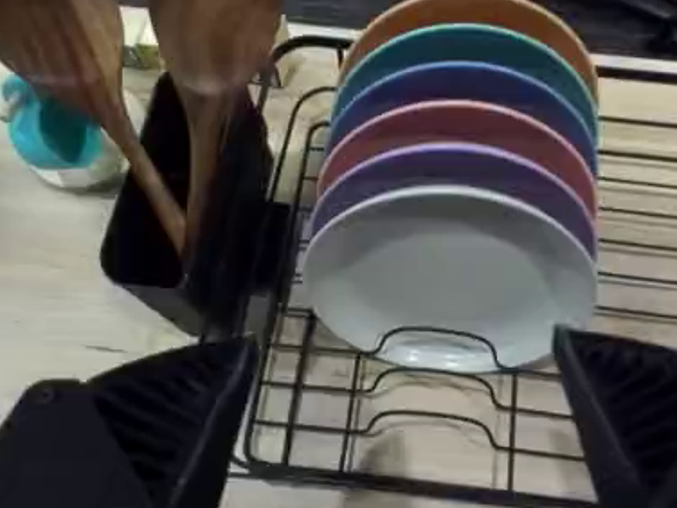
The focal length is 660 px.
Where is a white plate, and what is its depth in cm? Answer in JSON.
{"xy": [447, 258], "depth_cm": 39.3}
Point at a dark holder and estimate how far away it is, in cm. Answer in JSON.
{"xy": [195, 289], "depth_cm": 36.9}
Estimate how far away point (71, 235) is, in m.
0.508
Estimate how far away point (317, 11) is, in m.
1.728
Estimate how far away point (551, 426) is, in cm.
45.0
